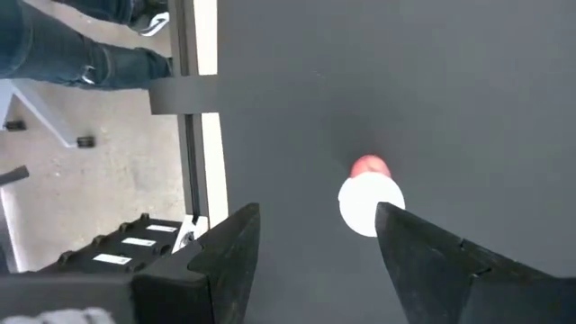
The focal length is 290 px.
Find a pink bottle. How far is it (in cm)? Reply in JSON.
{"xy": [369, 200], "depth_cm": 12.4}
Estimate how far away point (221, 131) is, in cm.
20.1
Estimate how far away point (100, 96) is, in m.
1.14
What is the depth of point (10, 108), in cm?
125.8
